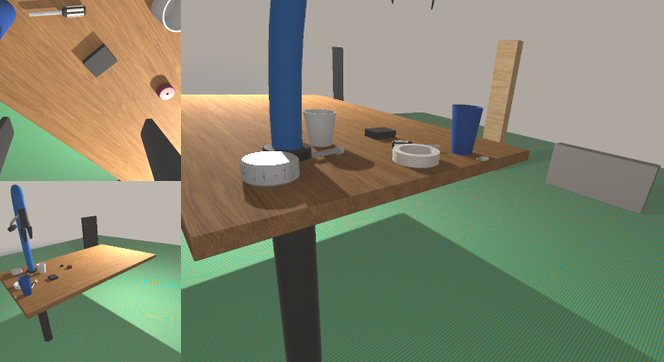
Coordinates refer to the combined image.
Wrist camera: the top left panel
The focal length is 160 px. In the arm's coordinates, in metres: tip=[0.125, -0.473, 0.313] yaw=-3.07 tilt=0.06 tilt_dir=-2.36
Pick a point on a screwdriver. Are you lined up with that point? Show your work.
Screwdriver: pixel (64, 11)
Where the gripper would land: (72, 22)
Gap right in the image ≈ -0.017 m
Gap up in the image ≈ 0.023 m
Image right, in the arm's axes = (cos(yaw), sin(yaw)) = (cos(-3.07), sin(-3.07)) = (-0.997, -0.072)
Image up, in the arm's axes = (-sin(yaw), cos(yaw)) = (0.072, -0.997)
Move = gap right × image right + gap up × image up = -0.017 × (-0.997, -0.072) + 0.023 × (0.072, -0.997) = (0.019, -0.022) m
Goal = tip + move = (0.125, -0.473) + (0.019, -0.022) = (0.144, -0.495) m
Distance to move = √(0.019² + (-0.022)²) = 0.029 m
Lined up (within 0.02 m)? 0.029 ≥ 0.02, so no
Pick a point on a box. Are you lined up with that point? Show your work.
Box: pixel (99, 60)
Where the gripper would land: (72, 22)
Gap right in the image ≈ 0.065 m
Gap up in the image ≈ -0.083 m
Image right, in the arm's axes = (cos(yaw), sin(yaw)) = (cos(-3.07), sin(-3.07)) = (-0.997, -0.072)
Image up, in the arm's axes = (-sin(yaw), cos(yaw)) = (0.072, -0.997)
Move = gap right × image right + gap up × image up = 0.065 × (-0.997, -0.072) + (-0.083) × (0.072, -0.997) = (-0.071, 0.078) m
Goal = tip + move = (0.125, -0.473) + (-0.071, 0.078) = (0.054, -0.395) m
Distance to move = √((-0.071)² + 0.078²) = 0.105 m
Lined up (within 0.02 m)? 0.105 ≥ 0.02, so no
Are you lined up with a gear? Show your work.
Gear: pixel (165, 91)
Where the gripper would land: (72, 22)
Gap right in the image ≈ 0.258 m
Gap up in the image ≈ -0.173 m
Image right, in the arm's axes = (cos(yaw), sin(yaw)) = (cos(-3.07), sin(-3.07)) = (-0.997, -0.072)
Image up, in the arm's axes = (-sin(yaw), cos(yaw)) = (0.072, -0.997)
Move = gap right × image right + gap up × image up = 0.258 × (-0.997, -0.072) + (-0.173) × (0.072, -0.997) = (-0.270, 0.154) m
Goal = tip + move = (0.125, -0.473) + (-0.270, 0.154) = (-0.145, -0.319) m
Distance to move = √((-0.270)² + 0.154²) = 0.311 m
Lined up (within 0.02 m)? 0.311 ≥ 0.02, so no
